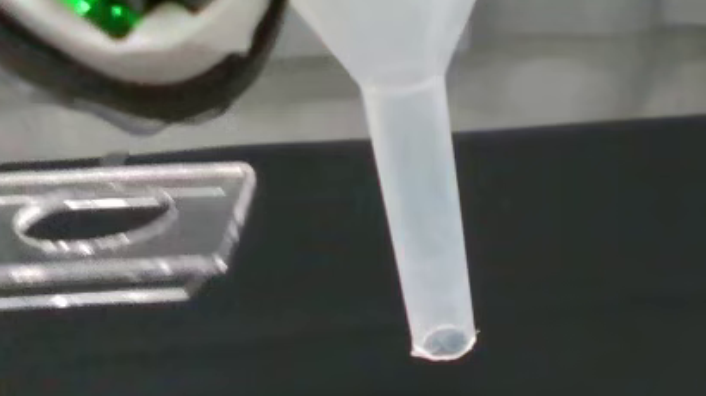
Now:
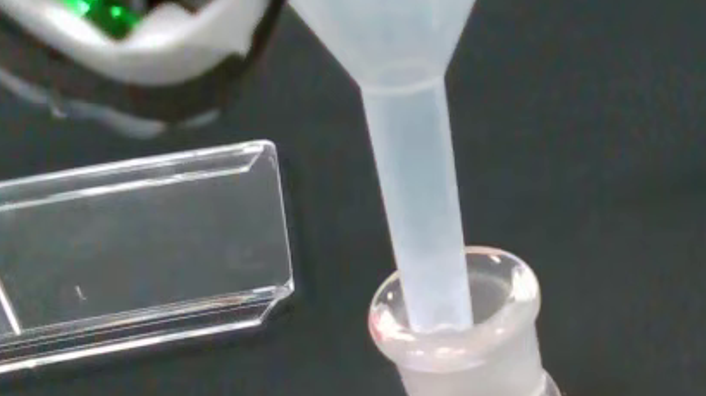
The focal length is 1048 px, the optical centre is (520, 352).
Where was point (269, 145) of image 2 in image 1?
out of view
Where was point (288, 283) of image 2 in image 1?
out of view
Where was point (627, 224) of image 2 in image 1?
out of view
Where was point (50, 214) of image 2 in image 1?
out of view
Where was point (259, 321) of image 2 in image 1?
out of view
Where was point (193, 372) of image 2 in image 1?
out of view
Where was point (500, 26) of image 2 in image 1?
out of view
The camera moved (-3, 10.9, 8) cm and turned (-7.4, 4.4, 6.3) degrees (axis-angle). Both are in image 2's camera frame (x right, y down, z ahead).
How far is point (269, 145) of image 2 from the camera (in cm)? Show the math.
Match in image 1: out of view, so can't triangulate
Depth ≈ 38.0 cm
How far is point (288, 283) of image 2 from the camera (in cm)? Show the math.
Match in image 1: out of view, so can't triangulate
Depth ≈ 31.7 cm
